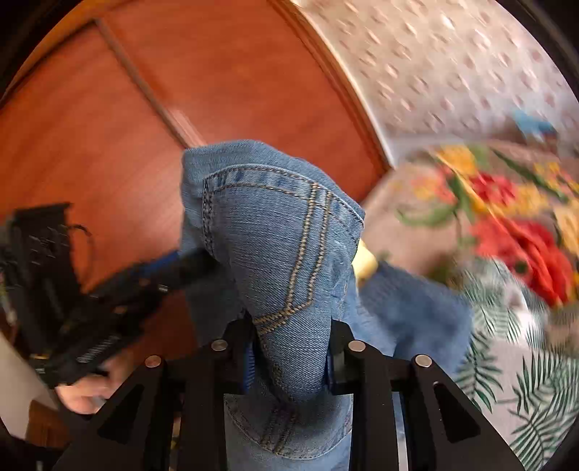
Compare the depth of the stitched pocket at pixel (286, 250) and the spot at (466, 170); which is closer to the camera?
The stitched pocket at pixel (286, 250) is the nearer one.
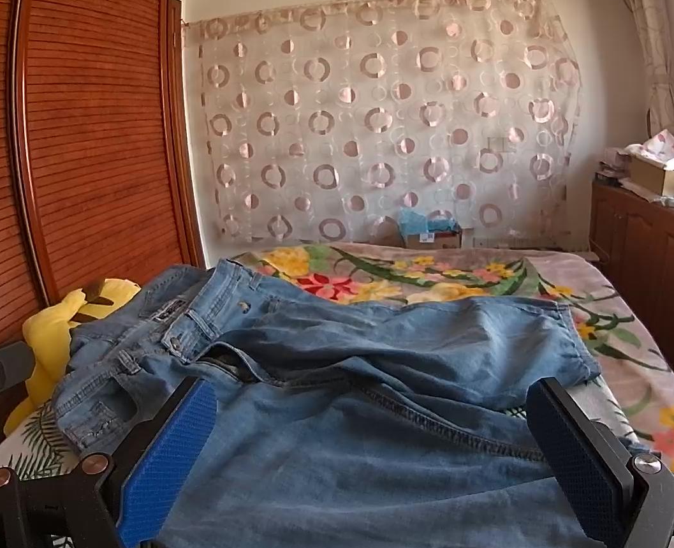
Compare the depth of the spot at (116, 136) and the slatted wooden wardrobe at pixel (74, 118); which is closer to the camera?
The slatted wooden wardrobe at pixel (74, 118) is the nearer one.
